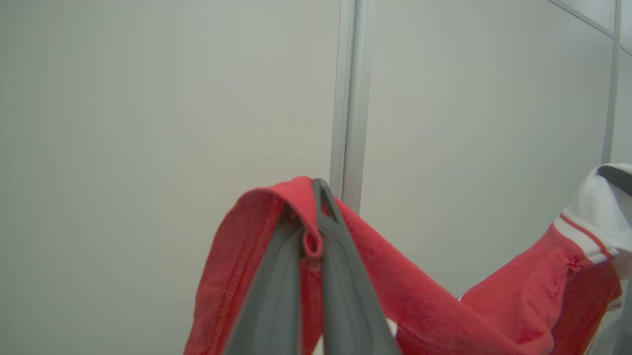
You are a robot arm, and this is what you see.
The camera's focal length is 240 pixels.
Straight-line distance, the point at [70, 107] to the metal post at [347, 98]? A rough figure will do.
Roughly 42 cm in a straight line.
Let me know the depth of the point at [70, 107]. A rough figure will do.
The point at [70, 107] sits about 30 cm away.
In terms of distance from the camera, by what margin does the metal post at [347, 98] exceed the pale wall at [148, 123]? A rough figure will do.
12 cm.
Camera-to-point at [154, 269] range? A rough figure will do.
Looks like 38 cm.
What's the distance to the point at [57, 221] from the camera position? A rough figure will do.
It's roughly 32 cm from the lens.
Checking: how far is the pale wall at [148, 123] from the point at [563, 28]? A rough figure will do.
My estimate is 94 cm.
